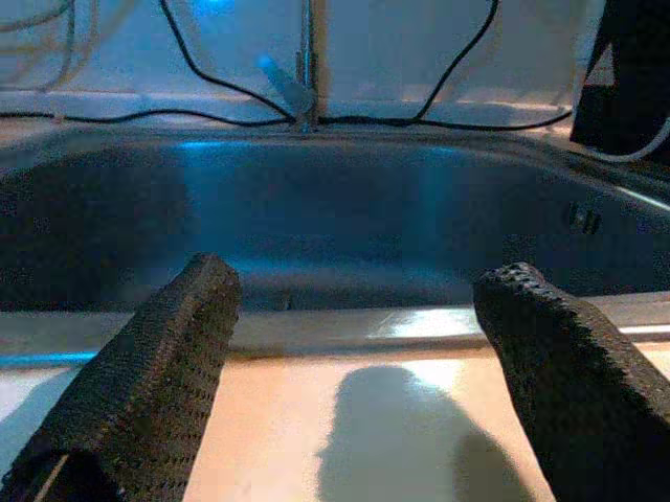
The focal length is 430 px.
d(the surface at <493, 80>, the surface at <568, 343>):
529 mm
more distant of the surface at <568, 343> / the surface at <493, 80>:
the surface at <493, 80>
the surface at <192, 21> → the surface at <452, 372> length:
499 mm
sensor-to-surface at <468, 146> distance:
441 mm
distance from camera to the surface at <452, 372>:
118 mm
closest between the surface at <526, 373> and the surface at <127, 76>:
the surface at <526, 373>
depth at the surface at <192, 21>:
474 mm
